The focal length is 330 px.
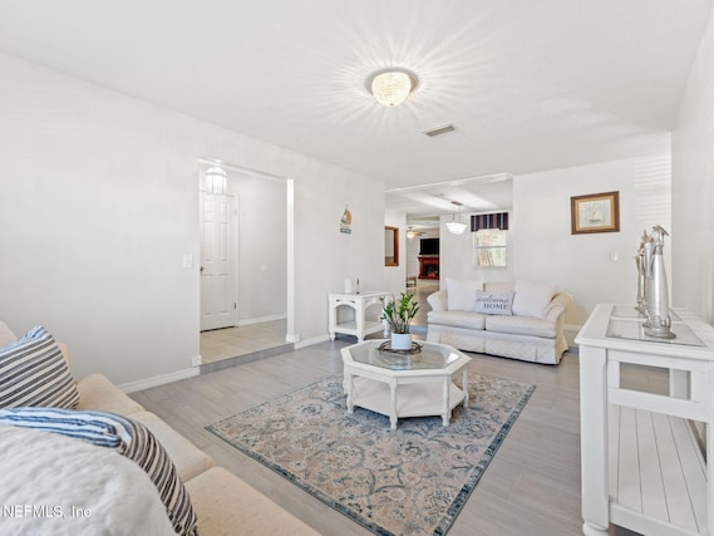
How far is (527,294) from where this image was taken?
164 inches

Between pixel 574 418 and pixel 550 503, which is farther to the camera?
pixel 574 418

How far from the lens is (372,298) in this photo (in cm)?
479

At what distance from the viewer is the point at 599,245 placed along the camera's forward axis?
4733mm

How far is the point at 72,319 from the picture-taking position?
258 cm

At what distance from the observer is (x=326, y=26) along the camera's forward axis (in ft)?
6.59

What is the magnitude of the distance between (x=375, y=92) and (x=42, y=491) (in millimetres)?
2725

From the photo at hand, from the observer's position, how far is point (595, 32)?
2065 mm

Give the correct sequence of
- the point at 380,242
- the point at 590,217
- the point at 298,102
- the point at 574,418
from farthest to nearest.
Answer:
the point at 380,242
the point at 590,217
the point at 298,102
the point at 574,418

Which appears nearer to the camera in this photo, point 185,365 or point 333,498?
point 333,498

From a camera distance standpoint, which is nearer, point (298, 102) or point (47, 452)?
point (47, 452)

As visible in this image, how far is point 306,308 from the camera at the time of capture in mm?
4505

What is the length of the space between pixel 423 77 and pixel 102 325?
10.6ft

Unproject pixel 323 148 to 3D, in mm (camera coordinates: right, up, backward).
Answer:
(-427, 1496, -4179)

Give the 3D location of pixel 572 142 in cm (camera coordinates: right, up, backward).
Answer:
(252, 146, -392)

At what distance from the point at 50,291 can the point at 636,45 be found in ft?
14.6

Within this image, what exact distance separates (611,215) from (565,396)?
121 inches

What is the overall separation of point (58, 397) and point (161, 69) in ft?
7.56

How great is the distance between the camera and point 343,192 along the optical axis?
5080mm

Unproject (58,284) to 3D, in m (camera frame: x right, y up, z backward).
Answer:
(-2.27, -0.12, -2.52)

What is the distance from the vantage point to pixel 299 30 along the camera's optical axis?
6.71 feet

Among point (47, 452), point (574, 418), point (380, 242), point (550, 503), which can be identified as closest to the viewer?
point (47, 452)

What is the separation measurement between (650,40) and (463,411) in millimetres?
2773
